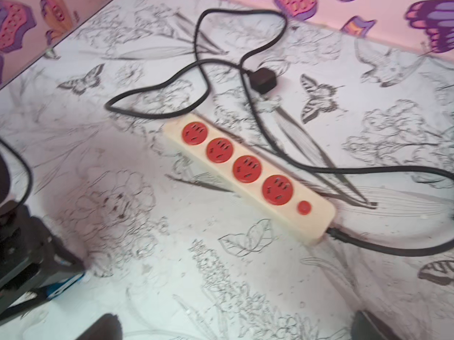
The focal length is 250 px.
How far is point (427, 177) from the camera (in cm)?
30.8
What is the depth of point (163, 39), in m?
0.481
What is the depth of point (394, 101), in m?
0.368
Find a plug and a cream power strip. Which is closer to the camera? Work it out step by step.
Plug: at (262, 78), depth ≈ 35.8 cm
Cream power strip: at (293, 204), depth ≈ 27.7 cm
Comparison: 27.7 < 35.8
Closer: cream power strip
